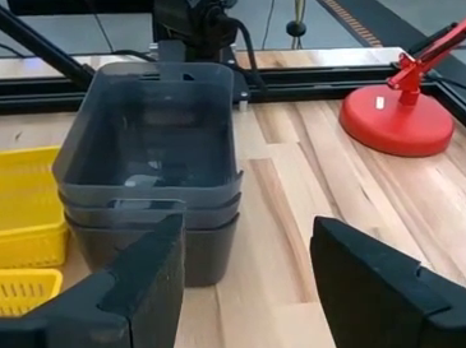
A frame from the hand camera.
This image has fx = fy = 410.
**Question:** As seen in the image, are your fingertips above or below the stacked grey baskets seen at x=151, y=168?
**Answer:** below

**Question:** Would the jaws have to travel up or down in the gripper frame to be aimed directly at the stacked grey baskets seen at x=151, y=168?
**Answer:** down

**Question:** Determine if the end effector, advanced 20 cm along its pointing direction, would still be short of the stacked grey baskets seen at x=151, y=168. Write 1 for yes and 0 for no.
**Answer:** 1

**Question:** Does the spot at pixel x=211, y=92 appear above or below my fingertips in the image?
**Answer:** above

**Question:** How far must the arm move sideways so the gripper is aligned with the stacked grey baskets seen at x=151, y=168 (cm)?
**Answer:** 8.6 left

